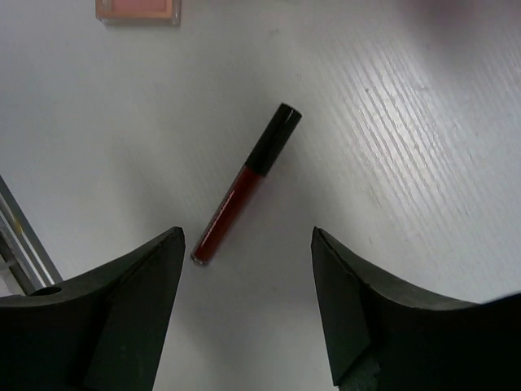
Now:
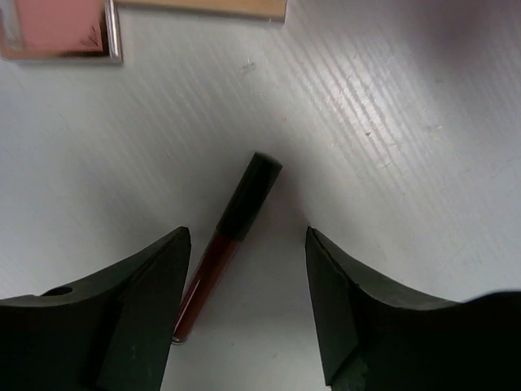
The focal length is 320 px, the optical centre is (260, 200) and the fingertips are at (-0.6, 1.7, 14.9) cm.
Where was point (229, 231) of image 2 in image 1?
[254, 167]
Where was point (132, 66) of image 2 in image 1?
[185, 29]
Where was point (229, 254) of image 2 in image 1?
[254, 187]
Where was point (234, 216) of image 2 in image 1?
[258, 153]
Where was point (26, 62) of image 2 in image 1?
[111, 21]
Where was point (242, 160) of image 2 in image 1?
[266, 114]
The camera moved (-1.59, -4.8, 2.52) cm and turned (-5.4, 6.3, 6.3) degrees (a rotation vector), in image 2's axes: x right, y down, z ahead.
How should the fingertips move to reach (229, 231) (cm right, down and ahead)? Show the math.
Same point in image 1: (254, 167)
Lens distortion: small
Without the rotation = (254, 167) rotated by (5.4, -6.3, -6.3) degrees = (213, 139)
Disparity in y = 139 - 231 = -92 px
Pixels from centre = 139 - 200 = -61 px
Depth = (focal length * move down - pixels from centre * move ahead) / disparity = (320 * (-4.8) - (-61) * 2.52) / (-92) = (-1536 - (-153.72)) / (-92) = -1382.28 / (-92) = 15.0 cm
Right of the camera = (x - centre x) * depth / focal length = (229 - 260) * 15.0 / 320 = -1.5 cm
Down from the camera = (y - centre y) * depth / focal length = (231 - 200) * 15.0 / 320 = 1.5 cm
From the fingertips = (right, down, depth) - fingertips = (-1.5, 1.5, 15.0) - (-0.6, 1.7, 14.9) = (-0.9, -0.2, 0.1) cm
Would the fingertips close on that exact spot? yes
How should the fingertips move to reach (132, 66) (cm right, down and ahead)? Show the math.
Same point in image 1: (185, 29)
Lens distortion: small
Without the rotation = (185, 29) rotated by (5.4, -6.3, -6.3) degrees = (119, -7)
Disparity in y = -7 - 66 = -73 px
Pixels from centre = -7 - 200 = -207 px
Depth = (focal length * move down - pixels from centre * move ahead) / disparity = (320 * (-4.8) - (-207) * 2.52) / (-73) = (-1536 - (-521.64)) / (-73) = -1014.36 / (-73) = 13.9 cm
Right of the camera = (x - centre x) * depth / focal length = (132 - 260) * 13.9 / 320 = -5.6 cm
Down from the camera = (y - centre y) * depth / focal length = (66 - 200) * 13.9 / 320 = -5.8 cm
From the fingertips = (right, down, depth) - fingertips = (-5.6, -5.8, 13.9) - (-0.6, 1.7, 14.9) = (-5.0, -7.5, -1.0) cm
Would the fingertips close on that exact spot? no
